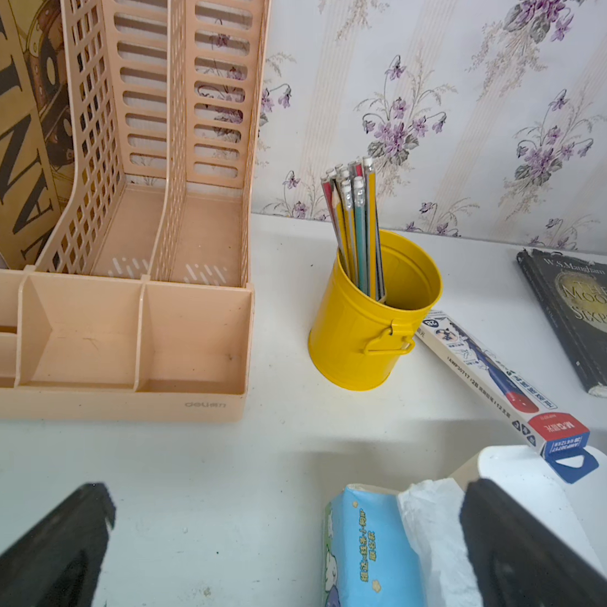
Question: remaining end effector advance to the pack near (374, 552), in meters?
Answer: 0.071m

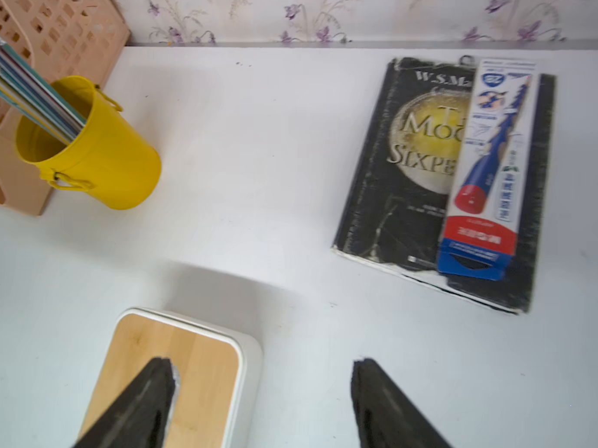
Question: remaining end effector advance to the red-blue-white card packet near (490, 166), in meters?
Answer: 0.178m

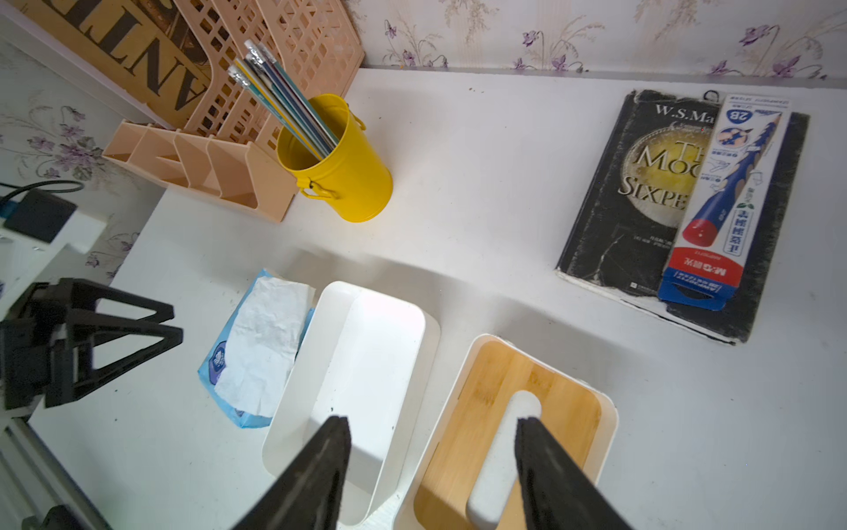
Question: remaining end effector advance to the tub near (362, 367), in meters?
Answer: 0.196m

